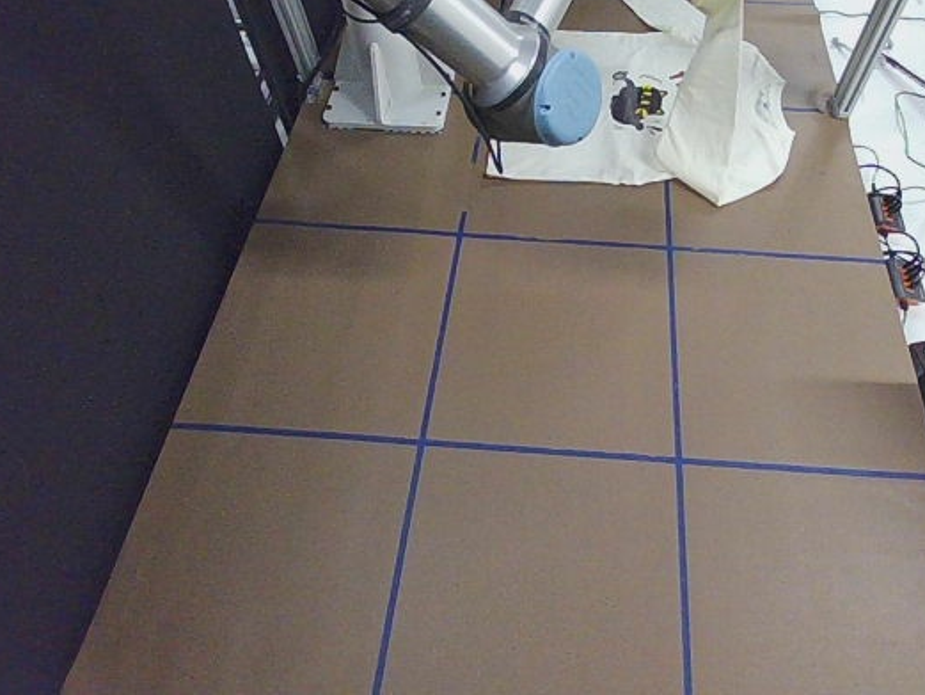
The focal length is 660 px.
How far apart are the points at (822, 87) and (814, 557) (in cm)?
101.4
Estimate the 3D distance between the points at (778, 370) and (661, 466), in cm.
26.4
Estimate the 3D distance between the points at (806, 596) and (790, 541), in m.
0.071
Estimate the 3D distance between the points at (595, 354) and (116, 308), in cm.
73.0
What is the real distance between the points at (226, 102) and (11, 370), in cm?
61.2
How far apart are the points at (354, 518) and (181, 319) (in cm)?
47.5
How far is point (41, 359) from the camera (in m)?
0.819
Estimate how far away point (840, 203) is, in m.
1.299
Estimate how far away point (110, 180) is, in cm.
91.6
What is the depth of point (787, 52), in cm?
156.5
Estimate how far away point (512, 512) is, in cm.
95.8
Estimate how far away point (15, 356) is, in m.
0.776
